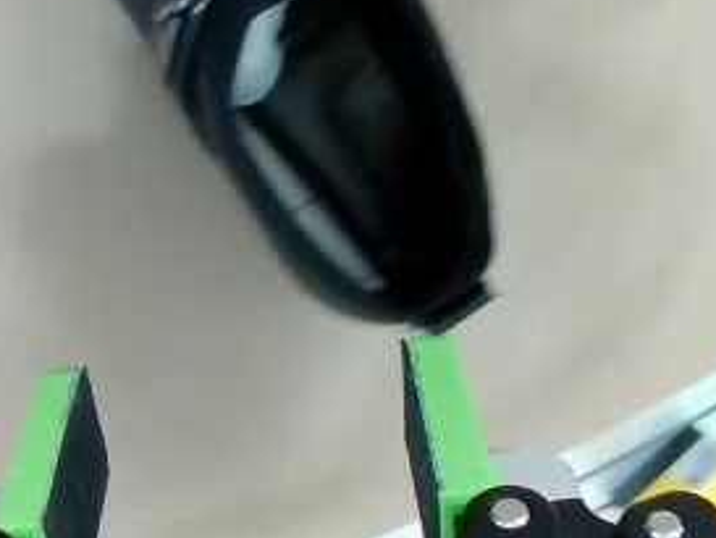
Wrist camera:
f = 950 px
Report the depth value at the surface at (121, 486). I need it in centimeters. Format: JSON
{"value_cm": 36.8}
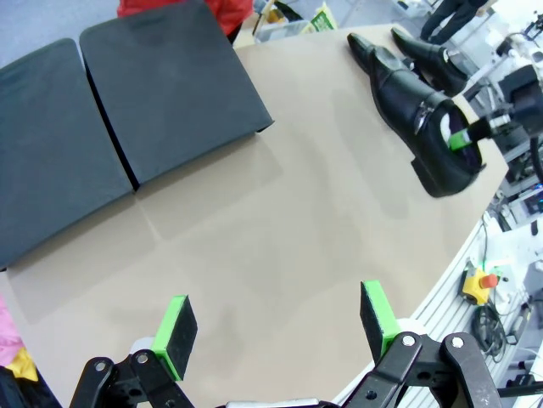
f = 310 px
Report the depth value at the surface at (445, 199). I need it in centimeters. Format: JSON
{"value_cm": 60.6}
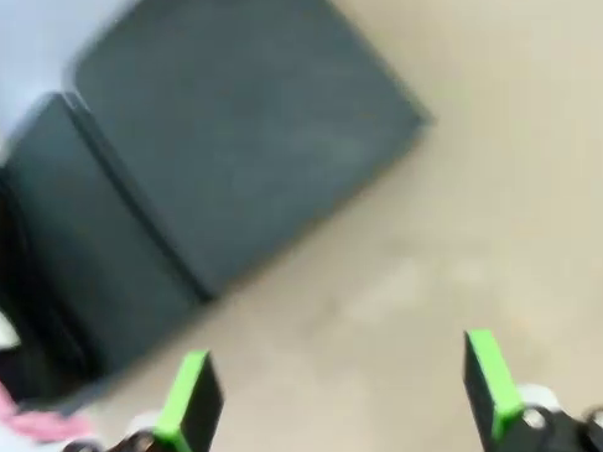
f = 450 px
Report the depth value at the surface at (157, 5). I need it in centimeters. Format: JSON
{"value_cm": 34.4}
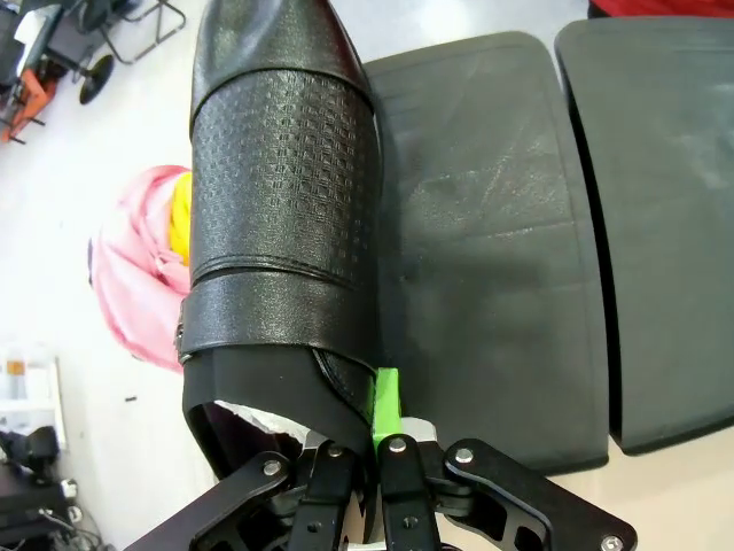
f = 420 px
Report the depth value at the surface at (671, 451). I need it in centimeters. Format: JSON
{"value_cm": 23.7}
